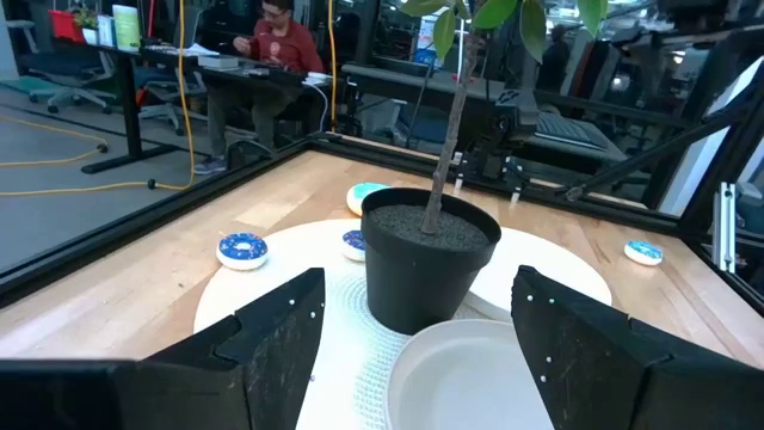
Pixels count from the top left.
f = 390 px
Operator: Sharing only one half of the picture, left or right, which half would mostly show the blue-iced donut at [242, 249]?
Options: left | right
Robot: left
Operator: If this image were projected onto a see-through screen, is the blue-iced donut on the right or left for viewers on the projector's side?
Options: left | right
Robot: left
